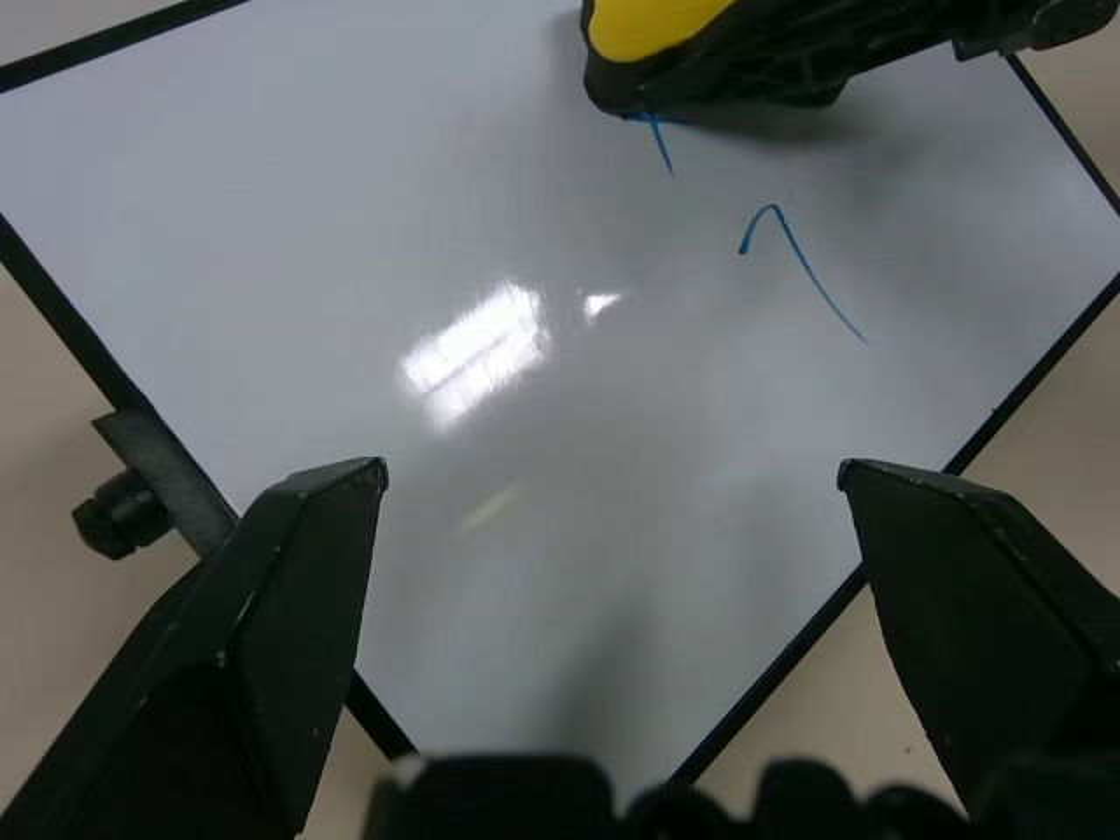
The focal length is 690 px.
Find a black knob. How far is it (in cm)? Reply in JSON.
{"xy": [126, 517], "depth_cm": 10.7}
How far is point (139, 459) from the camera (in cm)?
11.0
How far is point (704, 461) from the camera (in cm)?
15.5
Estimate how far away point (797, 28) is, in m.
0.144
